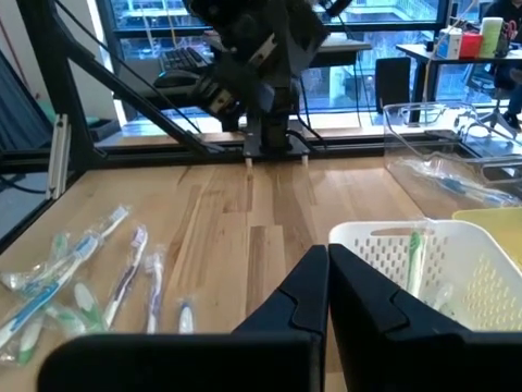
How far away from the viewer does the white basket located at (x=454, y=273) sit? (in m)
0.33 m.
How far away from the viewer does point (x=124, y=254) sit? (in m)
0.46 m.
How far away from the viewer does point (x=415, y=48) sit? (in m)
2.41 m.
